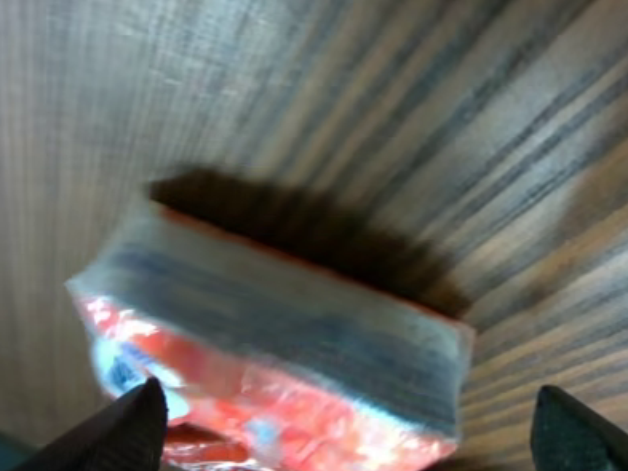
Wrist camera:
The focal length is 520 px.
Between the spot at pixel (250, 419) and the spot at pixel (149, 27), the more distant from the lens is the spot at pixel (250, 419).
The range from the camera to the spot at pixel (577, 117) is 6.7 centimetres.
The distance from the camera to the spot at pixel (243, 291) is 9.6 centimetres.
